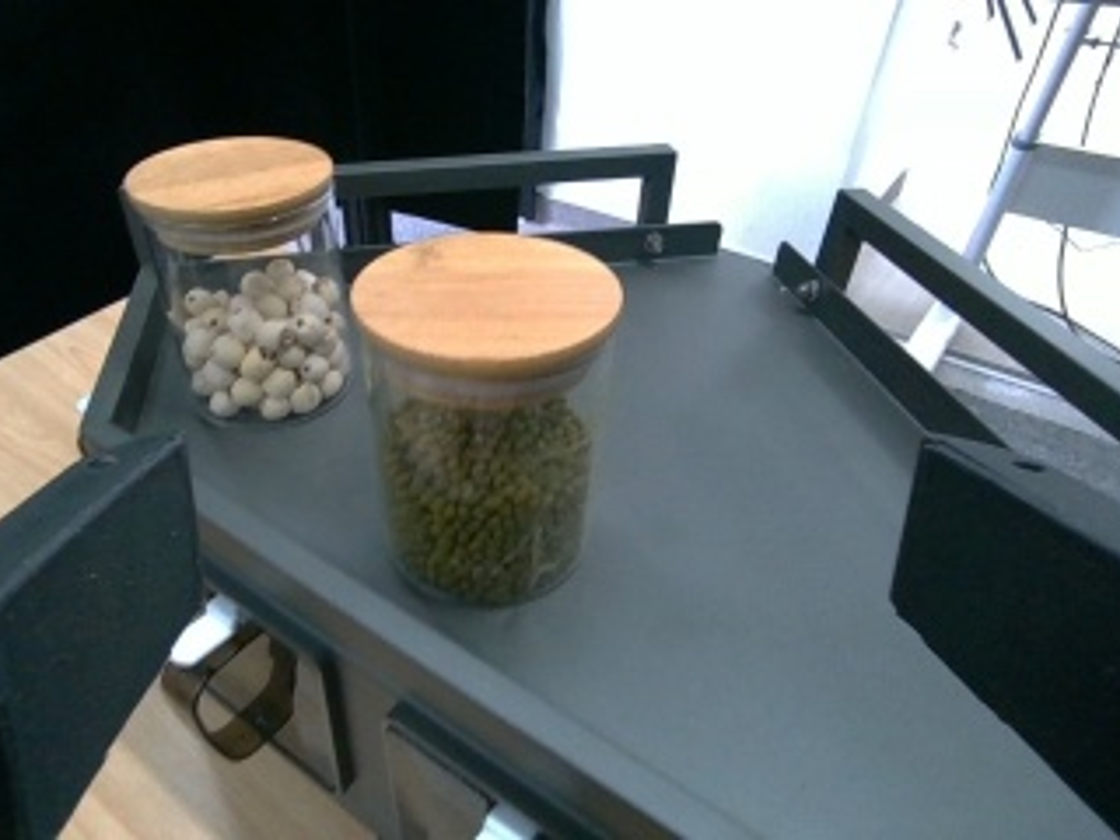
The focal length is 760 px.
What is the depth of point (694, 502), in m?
0.251
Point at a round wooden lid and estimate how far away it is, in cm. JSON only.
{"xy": [481, 306], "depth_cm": 18.1}
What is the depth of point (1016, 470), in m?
0.083
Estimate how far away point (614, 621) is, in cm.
21.4
